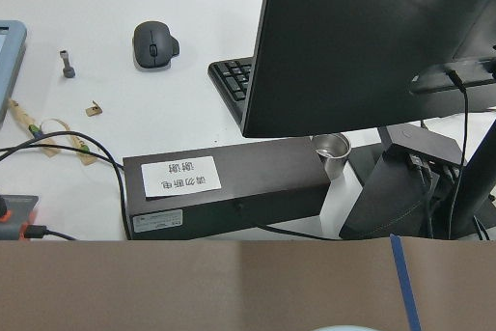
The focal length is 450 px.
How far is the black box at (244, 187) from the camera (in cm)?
50.1
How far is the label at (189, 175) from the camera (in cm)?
48.6
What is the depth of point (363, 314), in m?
0.390
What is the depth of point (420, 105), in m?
0.510
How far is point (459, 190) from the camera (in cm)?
53.7
